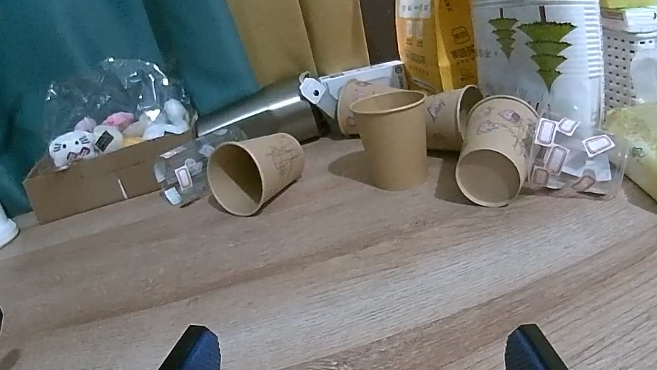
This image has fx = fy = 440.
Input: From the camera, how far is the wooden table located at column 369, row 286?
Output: 286 mm, roughly.
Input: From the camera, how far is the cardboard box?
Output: 500 mm, roughly.
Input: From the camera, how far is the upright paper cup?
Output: 373 mm, roughly.
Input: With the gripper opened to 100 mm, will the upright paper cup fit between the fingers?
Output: Yep.
